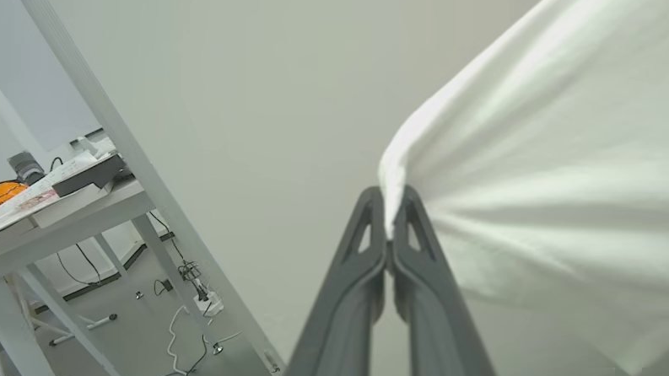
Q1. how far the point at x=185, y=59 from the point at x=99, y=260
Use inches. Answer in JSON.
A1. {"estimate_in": 114.7}

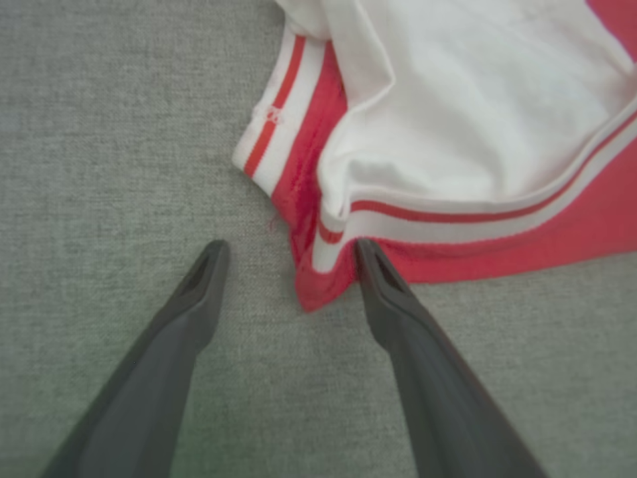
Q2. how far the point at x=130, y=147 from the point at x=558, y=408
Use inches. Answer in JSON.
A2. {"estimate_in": 6.5}

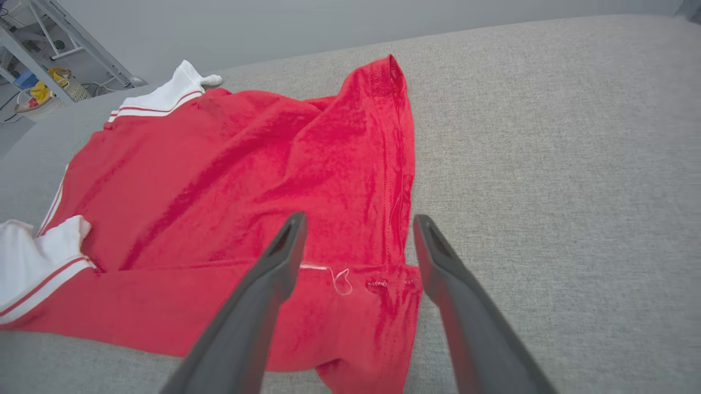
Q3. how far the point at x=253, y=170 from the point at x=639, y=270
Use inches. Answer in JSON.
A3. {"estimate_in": 11.0}

